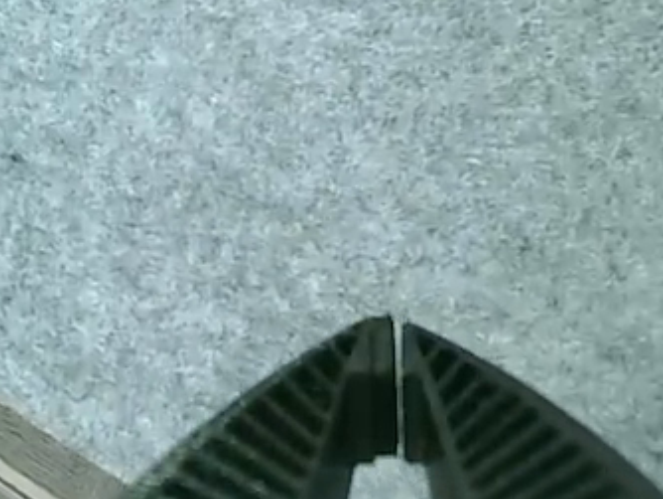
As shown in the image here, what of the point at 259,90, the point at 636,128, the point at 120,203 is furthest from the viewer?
the point at 120,203

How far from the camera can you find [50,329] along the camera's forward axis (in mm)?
309

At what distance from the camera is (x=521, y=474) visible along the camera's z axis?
9.7cm

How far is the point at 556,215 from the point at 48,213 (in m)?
0.17

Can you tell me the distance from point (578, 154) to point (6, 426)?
1.18 meters

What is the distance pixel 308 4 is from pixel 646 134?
0.342 feet

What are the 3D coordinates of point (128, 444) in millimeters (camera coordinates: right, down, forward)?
(-63, 60, 295)

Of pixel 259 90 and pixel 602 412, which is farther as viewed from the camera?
pixel 259 90

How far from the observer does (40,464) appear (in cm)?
124.0

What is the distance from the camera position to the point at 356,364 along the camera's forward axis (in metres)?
0.12

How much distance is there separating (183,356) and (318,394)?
0.562 ft

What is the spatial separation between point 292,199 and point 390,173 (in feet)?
0.10

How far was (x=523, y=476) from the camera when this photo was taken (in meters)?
0.10

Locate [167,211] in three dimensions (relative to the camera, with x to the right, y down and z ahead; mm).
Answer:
(-50, -12, 284)

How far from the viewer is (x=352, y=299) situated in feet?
0.83

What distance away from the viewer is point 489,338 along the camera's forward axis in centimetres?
23.5

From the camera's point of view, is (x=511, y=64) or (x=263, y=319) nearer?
(x=511, y=64)

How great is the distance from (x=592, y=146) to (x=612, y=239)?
2.4 cm

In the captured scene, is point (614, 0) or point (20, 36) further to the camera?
point (20, 36)

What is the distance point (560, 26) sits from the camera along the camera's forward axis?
22.1 cm

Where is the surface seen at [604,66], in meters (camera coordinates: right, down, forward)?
(0.068, -0.046, 0.216)

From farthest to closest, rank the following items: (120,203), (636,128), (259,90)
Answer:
(120,203) → (259,90) → (636,128)

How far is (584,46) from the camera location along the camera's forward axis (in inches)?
8.59
